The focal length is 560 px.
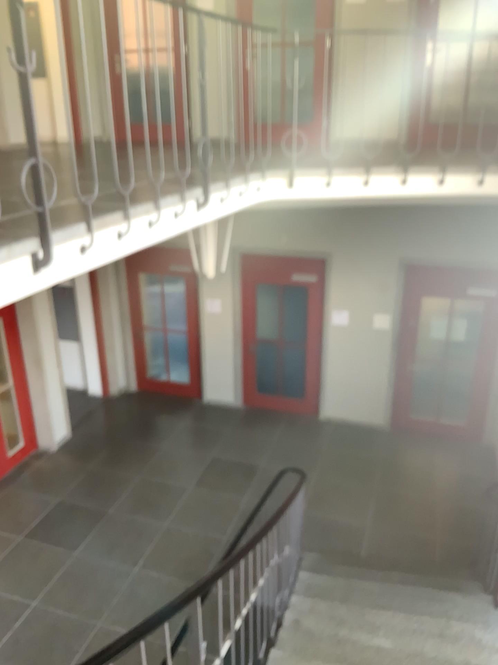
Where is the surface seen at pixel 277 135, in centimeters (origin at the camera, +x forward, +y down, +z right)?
(399, -138, 19)

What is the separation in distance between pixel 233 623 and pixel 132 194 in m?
2.09

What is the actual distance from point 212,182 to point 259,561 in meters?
2.32

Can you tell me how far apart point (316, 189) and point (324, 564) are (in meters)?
3.19

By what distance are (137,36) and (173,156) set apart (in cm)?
68

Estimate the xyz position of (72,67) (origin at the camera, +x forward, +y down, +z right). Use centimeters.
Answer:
(208, -97, -65)

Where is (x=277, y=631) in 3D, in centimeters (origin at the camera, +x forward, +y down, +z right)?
(360, 191, 18)

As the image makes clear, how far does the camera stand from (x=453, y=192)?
4359 millimetres

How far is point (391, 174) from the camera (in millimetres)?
4289

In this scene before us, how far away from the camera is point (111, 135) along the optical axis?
2377 mm

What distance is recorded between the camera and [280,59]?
3.83m

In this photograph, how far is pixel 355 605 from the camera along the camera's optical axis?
4.15 m

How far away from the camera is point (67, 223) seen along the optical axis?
2.36 m

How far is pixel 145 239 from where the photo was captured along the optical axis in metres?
2.85

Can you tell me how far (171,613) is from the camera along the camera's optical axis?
6.43 feet

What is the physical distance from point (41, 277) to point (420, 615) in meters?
3.59

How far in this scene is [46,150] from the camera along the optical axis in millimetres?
2047
